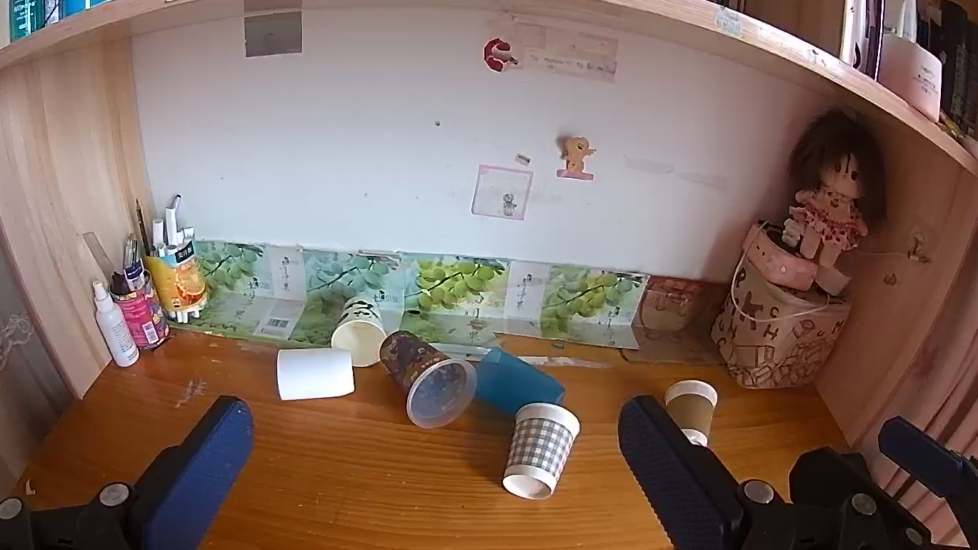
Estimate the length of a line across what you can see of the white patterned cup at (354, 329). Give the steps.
True size ~ 6.1 cm
Edge pixels: (338, 323), (382, 342)
Apparent size = sqrt((382 - 338)**2 + (342 - 323)**2) = 48 px
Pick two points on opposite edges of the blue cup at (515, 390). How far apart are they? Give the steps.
True size ~ 6.6 cm
Edge pixels: (503, 414), (530, 364)
Apparent size = sqrt((530 - 503)**2 + (414 - 364)**2) = 57 px
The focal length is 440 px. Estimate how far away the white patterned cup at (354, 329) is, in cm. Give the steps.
Depth = focal length * true size / apparent size = 440 * 6.1 / 48 = 55.9 cm
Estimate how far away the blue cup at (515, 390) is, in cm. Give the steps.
Depth = focal length * true size / apparent size = 440 * 6.6 / 57 = 50.9 cm
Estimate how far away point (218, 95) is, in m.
0.52
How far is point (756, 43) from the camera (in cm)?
18.5
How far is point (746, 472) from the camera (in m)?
0.40
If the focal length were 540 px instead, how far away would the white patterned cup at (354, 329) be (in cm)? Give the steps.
Depth = focal length * true size / apparent size = 540 * 6.1 / 48 = 68.6 cm
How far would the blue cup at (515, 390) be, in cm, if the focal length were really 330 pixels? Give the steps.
Depth = focal length * true size / apparent size = 330 * 6.6 / 57 = 38.2 cm
